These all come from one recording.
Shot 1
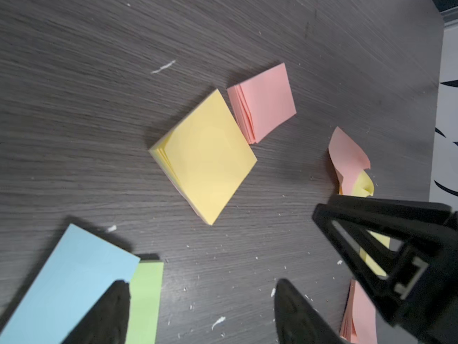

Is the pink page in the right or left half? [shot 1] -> Right
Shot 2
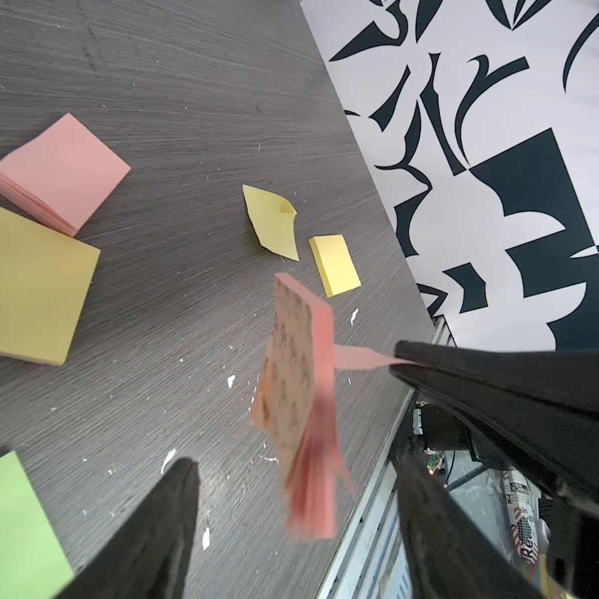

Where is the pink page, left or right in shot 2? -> Left
